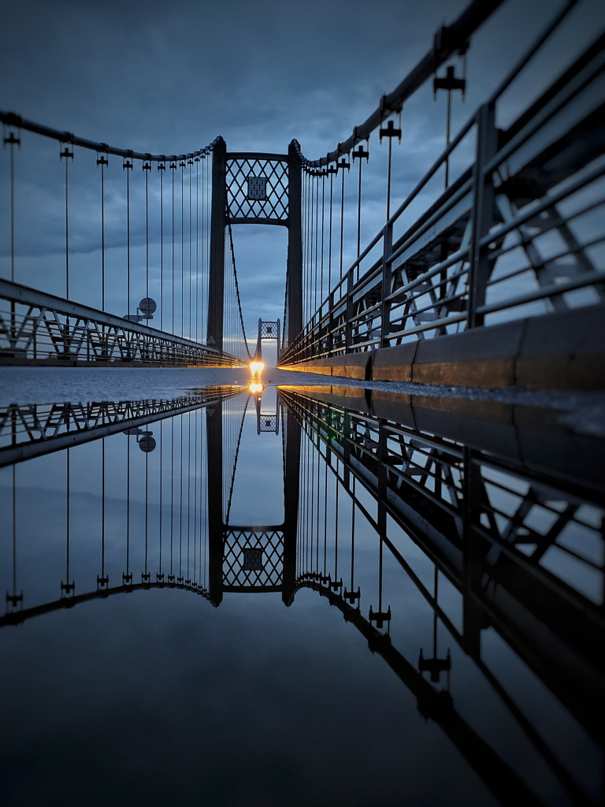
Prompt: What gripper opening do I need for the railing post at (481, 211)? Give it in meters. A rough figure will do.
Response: around 0.09 meters

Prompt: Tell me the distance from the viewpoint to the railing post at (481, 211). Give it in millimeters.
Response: around 3692 millimeters

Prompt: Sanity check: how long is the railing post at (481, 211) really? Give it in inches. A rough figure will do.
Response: around 43 inches

